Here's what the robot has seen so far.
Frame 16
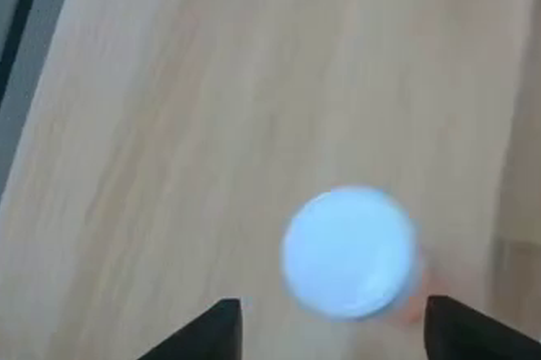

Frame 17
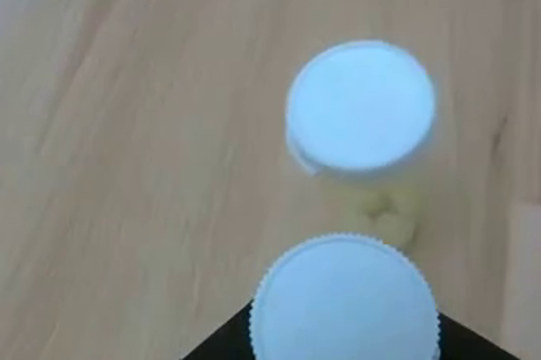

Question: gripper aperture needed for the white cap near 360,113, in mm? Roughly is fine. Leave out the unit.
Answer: 26

